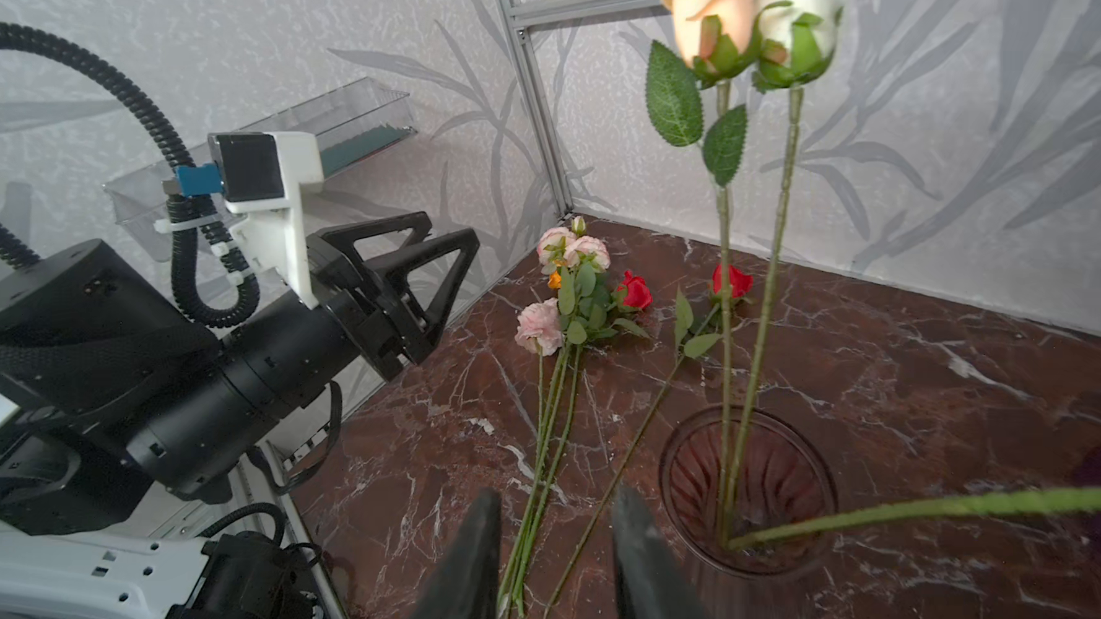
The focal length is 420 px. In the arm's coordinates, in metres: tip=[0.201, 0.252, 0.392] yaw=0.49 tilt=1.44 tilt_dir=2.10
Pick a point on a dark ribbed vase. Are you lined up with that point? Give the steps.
Dark ribbed vase: pixel (747, 487)
Where the gripper would land, going straight down: below the image
Error right in the image ≈ 0.078 m
Error up in the image ≈ 0.107 m
Image right, in the arm's axes = (cos(yaw), sin(yaw)) = (cos(0.49), sin(0.49)) = (0.882, 0.471)
Image up, in the arm's axes = (-sin(yaw), cos(yaw)) = (-0.471, 0.882)
Move = error right × image right + error up × image up = 0.078 × (0.882, 0.471) + 0.107 × (-0.471, 0.882) = (0.018, 0.131) m
Goal = tip + move = (0.201, 0.252) + (0.018, 0.131) = (0.219, 0.383) m
Length of the move = √(0.018² + 0.131²) = 0.132 m
Lined up (within 0.02 m)? 0.132 ≥ 0.02, so no
